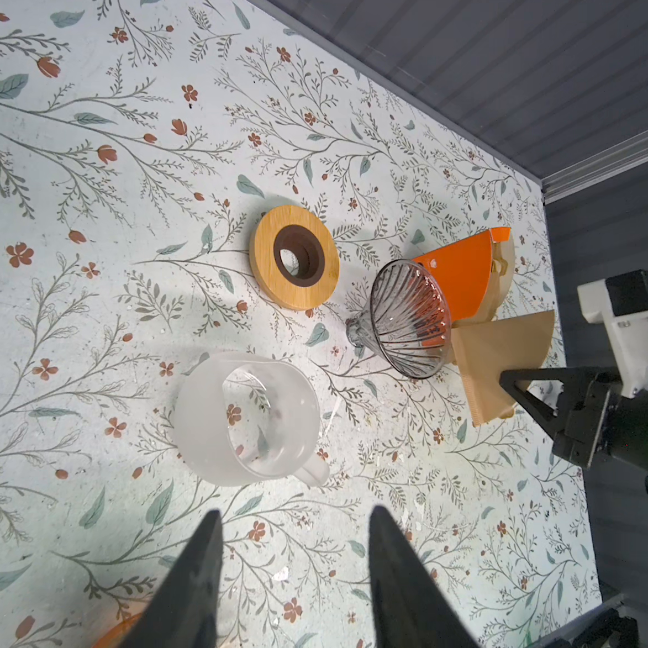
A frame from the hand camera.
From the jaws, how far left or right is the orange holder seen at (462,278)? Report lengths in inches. right: 8 inches
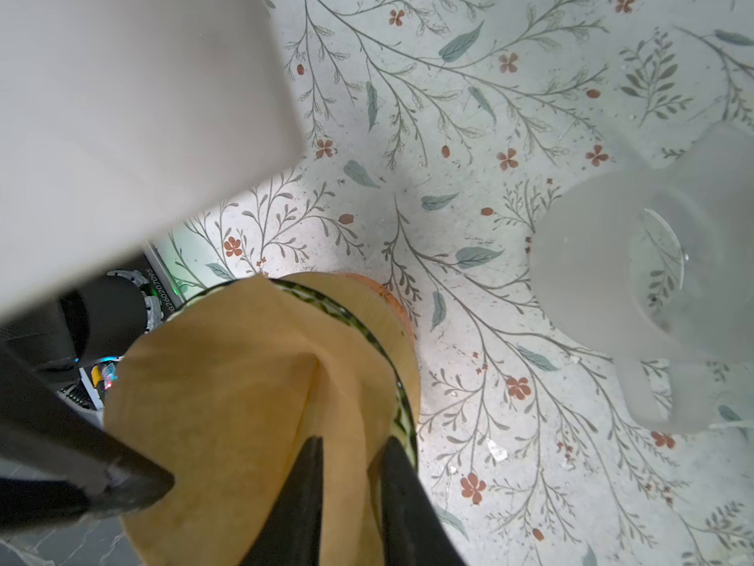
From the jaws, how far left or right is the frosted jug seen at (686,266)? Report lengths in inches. right: 8 inches
